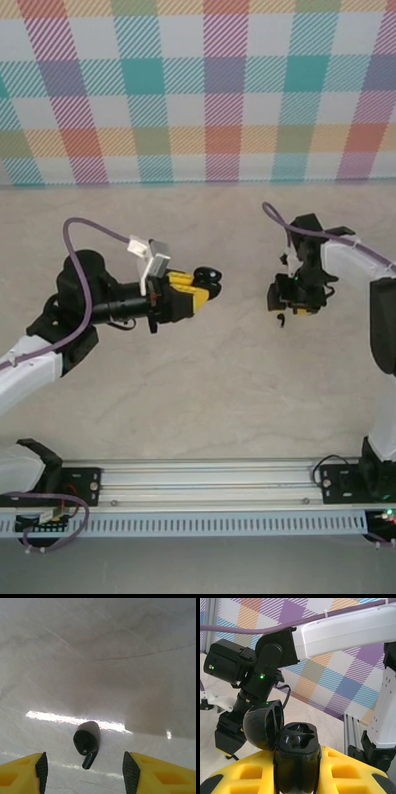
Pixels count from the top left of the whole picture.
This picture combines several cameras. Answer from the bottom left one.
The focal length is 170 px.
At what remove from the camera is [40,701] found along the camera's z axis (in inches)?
4.38

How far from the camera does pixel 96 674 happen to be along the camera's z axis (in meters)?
0.098

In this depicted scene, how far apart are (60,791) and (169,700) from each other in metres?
0.118

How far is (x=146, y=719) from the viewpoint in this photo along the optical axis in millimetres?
103

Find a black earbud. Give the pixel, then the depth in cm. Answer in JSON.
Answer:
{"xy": [86, 742], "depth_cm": 10.6}

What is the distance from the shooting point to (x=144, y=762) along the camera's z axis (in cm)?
7.8

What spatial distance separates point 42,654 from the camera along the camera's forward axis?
0.098 metres

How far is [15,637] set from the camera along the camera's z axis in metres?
0.097

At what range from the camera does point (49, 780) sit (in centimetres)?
14.2

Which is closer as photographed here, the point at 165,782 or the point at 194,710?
the point at 165,782

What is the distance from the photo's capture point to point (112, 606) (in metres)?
0.083

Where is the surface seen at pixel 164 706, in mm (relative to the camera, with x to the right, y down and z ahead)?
(37, 6, 98)

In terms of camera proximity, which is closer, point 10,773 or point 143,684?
point 10,773

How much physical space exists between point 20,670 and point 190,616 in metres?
0.096

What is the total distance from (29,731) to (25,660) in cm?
5.3

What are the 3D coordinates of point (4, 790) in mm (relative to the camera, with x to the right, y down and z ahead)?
(-31, 32, 53)

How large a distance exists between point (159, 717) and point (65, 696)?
58mm

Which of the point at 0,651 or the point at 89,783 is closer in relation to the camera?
the point at 0,651
